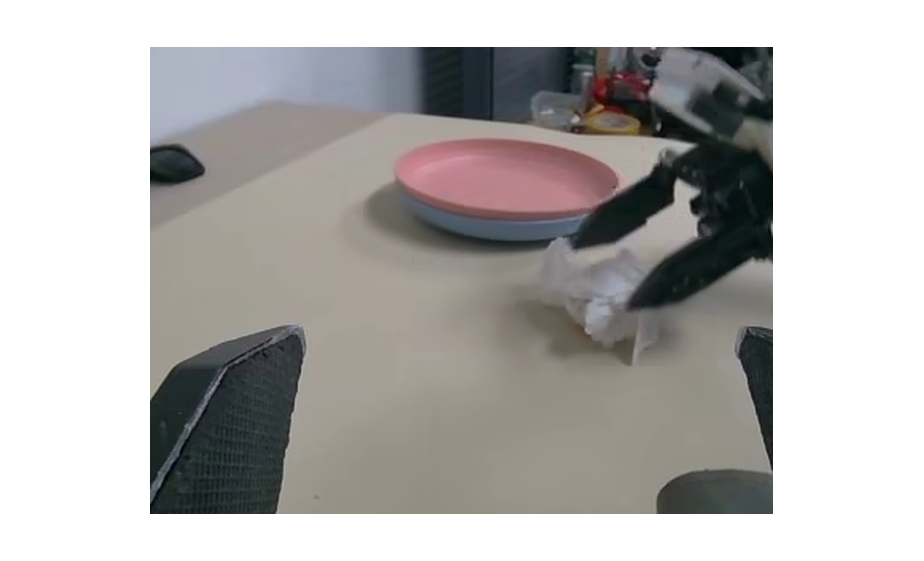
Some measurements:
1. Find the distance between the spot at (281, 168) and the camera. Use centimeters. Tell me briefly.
The spot at (281, 168) is at a depth of 63.2 centimetres.
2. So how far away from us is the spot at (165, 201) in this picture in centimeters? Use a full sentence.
From where the picture was taken, the spot at (165, 201) is about 55.0 centimetres away.
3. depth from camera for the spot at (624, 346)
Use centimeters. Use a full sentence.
The distance between the camera and the spot at (624, 346) comes out to 35.2 centimetres.
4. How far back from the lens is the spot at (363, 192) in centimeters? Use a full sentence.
From the lens, the spot at (363, 192) is about 57.2 centimetres away.
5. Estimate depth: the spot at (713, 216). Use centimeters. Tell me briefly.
The camera depth at the spot at (713, 216) is 34.7 centimetres.
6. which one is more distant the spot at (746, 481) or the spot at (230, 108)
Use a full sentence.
In this photo, of the spot at (746, 481) and the spot at (230, 108), the more distant one is the spot at (230, 108).
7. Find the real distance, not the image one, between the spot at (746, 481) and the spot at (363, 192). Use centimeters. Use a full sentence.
Between the spot at (746, 481) and the spot at (363, 192), the distance is 43.0 centimetres.
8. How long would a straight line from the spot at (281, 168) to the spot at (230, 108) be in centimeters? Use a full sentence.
In the real scene, the spot at (281, 168) and the spot at (230, 108) are separated by 25.3 centimetres, point to point.
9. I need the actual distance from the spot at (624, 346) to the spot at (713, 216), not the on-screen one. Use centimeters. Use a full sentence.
The actual distance between the spot at (624, 346) and the spot at (713, 216) is close to 8.8 centimetres.
